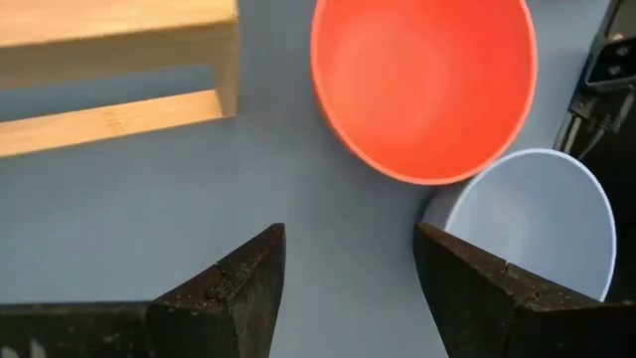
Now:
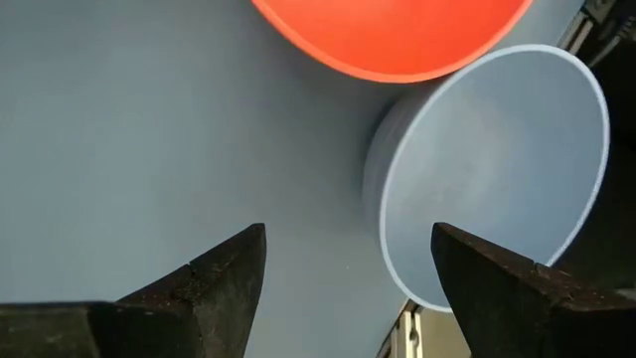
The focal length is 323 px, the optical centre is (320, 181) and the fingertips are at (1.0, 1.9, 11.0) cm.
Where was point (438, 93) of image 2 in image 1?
[468, 189]
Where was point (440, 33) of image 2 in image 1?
[461, 146]
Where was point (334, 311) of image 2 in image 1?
out of view
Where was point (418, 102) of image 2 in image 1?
[454, 196]
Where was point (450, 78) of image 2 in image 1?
[474, 178]
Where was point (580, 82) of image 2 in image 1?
[576, 173]
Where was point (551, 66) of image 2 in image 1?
[548, 163]
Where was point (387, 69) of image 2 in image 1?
[425, 175]
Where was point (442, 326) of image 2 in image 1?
out of view
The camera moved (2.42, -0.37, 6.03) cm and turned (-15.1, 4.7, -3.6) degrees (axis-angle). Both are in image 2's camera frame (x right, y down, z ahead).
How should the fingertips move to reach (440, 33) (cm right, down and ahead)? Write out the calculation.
Match in image 1: (461, 146)
Lens distortion: small
Without the rotation = (461, 146) rotated by (15.1, -4.7, 3.6) degrees = (443, 67)
Shift in y = 67 − 33 = 34 px
Pixels from centre = 67 − 181 = -114 px
Depth = (focal length × move down − pixels from centre × move ahead) / shift = (323 × (-0.37) − (-114) × 6.03) / 34 = (-119.51 − (-687.42)) / 34 = 567.91 / 34 = 16.7 cm
Right of the camera ≈ 6.3 cm
Down from the camera ≈ -7.8 cm
Offset = (right, down, depth) − fingertips = (6.3, -7.8, 16.7) − (1.0, 1.9, 11.0) = (5.3, -9.7, 5.7) cm
Between the fingers? no
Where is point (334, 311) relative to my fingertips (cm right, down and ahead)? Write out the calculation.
Match in image 1: out of view, so can't triangulate
Depth ≈ 25.5 cm
Right of the camera = (x − centre x) × depth / focal length = (334 − 320) × 25.5 / 323 = 1.1 cm
Down from the camera = (y − centre y) × depth / focal length = (311 − 181) × 25.5 / 323 = 10.3 cm
Offset = (right, down, depth) − fingertips = (1.1, 10.3, 25.5) − (1.0, 1.9, 11.0) = (0.1, 8.4, 14.5) cm
Between the fingers? no
